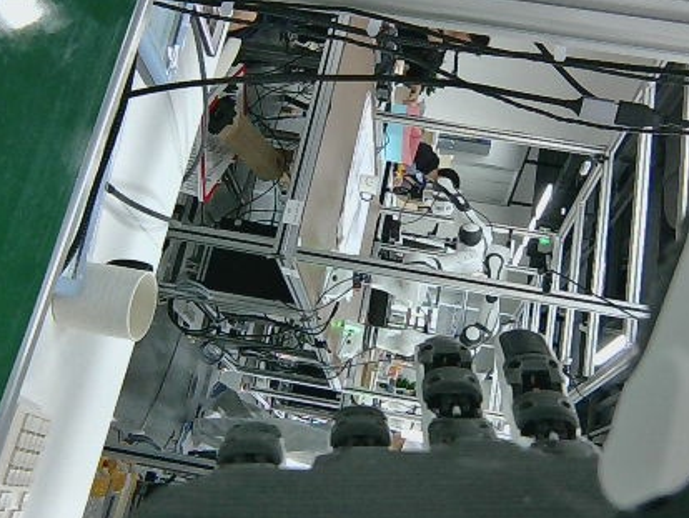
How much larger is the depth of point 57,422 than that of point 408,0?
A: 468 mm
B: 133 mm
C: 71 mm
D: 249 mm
A
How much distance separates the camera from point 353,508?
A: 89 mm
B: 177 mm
A
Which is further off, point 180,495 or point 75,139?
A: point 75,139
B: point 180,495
A
